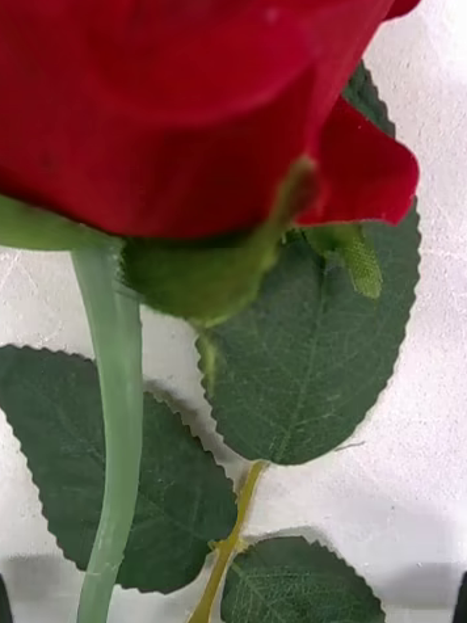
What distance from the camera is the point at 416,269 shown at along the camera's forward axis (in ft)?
0.306

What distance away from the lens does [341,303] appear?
8.6 centimetres

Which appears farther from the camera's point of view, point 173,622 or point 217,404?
point 173,622

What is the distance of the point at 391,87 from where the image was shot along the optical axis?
0.293ft

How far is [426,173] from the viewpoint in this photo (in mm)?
92

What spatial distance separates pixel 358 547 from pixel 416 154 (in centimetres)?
7.7

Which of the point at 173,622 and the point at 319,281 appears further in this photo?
the point at 173,622

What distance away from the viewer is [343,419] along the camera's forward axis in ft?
0.309

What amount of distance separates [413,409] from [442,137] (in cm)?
5.0

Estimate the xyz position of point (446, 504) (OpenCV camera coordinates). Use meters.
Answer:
(0.043, 0.039, 0.103)

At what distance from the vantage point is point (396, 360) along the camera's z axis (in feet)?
0.319

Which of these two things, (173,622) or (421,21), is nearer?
(421,21)

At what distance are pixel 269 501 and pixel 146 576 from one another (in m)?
0.028

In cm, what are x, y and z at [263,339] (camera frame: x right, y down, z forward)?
(0.5, 0.4, 8.3)

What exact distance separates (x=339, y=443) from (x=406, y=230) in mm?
41

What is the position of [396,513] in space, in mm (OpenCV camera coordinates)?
(33, 41, 103)

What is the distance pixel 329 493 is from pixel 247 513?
17mm

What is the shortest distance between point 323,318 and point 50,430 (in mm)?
55

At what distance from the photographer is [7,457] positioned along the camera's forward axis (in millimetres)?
101

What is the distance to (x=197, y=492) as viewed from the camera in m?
0.095

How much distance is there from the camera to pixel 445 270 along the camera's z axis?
0.310ft
